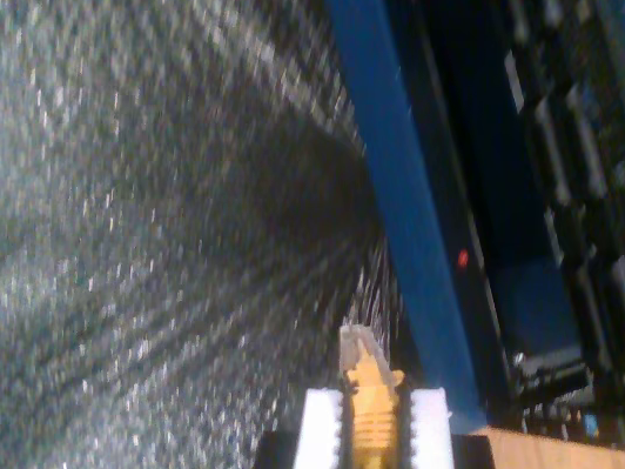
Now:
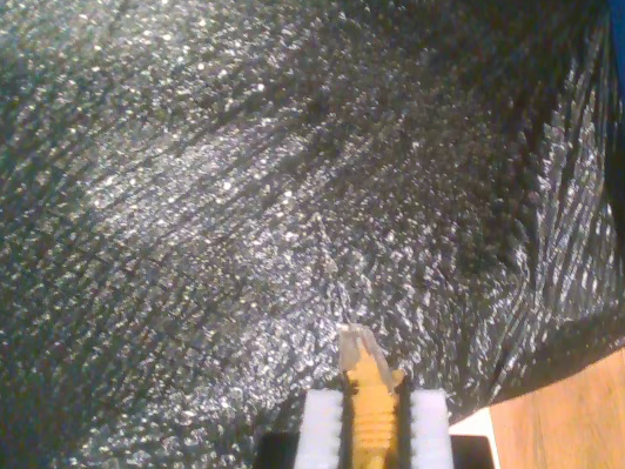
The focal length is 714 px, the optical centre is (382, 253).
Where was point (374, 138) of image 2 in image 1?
[207, 339]
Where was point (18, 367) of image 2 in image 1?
out of view
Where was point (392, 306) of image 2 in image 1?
out of view
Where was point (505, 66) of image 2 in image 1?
[310, 278]
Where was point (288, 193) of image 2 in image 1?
[138, 388]
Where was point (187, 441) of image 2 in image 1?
out of view
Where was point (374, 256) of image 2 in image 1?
[209, 433]
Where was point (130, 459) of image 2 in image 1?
out of view
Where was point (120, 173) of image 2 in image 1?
out of view
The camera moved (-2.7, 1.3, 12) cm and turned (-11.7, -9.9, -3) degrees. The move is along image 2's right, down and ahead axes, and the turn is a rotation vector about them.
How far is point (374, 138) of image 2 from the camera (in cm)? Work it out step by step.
Match in image 1: (207, 339)
Lens distortion: small
Without the rotation = (207, 339) rotated by (11.7, 9.9, 3) degrees = (334, 186)
Disparity in y = 186 - 138 = 48 px
Pixels from centre = 186 - 253 = -67 px
Depth = (focal length * move down - pixels from centre * move ahead) / disparity = (714 * 1.3 - (-67) * 12) / 48 = (928.2 - (-804)) / 48 = 1732.2 / 48 = 36.1 cm
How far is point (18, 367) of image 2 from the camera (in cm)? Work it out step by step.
Match in image 1: out of view, so can't triangulate
Depth by eye ~ 31.1 cm
